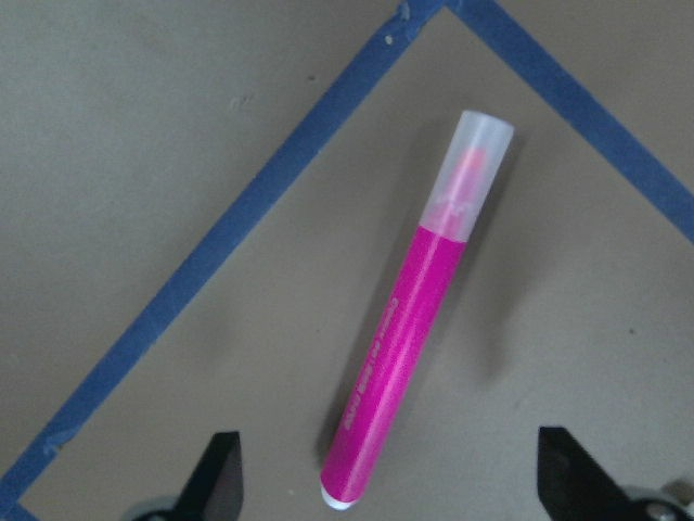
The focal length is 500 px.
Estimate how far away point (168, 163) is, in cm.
16.0
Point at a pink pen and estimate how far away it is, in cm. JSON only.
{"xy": [408, 337], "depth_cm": 15.3}
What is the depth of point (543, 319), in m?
0.160
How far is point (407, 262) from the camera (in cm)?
15.3
